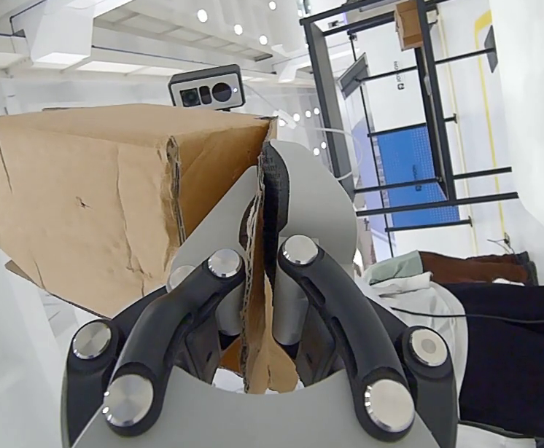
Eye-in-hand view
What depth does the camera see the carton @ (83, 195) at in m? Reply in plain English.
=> Around 0.12 meters.
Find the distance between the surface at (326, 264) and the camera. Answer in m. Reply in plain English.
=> About 0.09 meters.
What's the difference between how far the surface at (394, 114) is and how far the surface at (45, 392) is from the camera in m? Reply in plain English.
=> 0.89 meters farther.
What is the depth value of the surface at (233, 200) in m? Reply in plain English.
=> About 0.11 meters.
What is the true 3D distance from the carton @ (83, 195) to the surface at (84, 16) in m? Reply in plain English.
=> 3.79 meters
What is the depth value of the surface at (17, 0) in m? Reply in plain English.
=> Maybe 2.85 meters.
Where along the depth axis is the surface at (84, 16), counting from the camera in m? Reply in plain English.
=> About 2.96 meters.
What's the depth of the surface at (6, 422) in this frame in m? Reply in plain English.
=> I'd estimate 2.78 meters.
